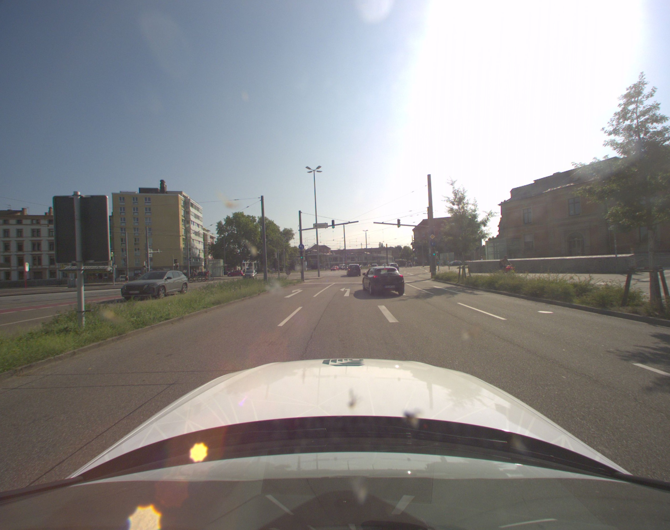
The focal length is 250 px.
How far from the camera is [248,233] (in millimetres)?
74403

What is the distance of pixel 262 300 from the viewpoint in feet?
37.7

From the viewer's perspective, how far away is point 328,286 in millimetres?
18444

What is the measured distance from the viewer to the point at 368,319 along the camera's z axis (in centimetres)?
698

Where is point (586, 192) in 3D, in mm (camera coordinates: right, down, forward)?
(7518, -2134, 7643)

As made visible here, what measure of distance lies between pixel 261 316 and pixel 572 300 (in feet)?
34.2

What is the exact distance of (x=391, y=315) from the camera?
7.40 m

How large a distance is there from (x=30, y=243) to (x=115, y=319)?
90.0m

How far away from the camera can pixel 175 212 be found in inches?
2706

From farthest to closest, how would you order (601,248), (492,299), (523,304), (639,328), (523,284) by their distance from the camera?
1. (601,248)
2. (523,284)
3. (492,299)
4. (523,304)
5. (639,328)

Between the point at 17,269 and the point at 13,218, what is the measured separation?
12.2 metres

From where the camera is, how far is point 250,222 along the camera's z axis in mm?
76142

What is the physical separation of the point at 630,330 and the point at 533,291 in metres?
5.06

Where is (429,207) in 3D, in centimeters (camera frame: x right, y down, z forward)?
(953, -582, 2650)

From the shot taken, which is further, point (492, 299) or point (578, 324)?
point (492, 299)

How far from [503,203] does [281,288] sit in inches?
1689

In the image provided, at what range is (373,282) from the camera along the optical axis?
1179cm

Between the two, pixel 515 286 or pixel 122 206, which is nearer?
pixel 515 286

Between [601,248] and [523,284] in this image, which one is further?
[601,248]

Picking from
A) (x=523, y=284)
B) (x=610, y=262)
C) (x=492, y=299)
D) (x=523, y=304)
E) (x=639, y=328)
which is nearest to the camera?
(x=639, y=328)

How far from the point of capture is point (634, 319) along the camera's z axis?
6.25 meters

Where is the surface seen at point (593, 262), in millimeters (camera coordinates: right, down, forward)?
(19695, -47, 19465)

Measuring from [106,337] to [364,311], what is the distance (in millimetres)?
6362
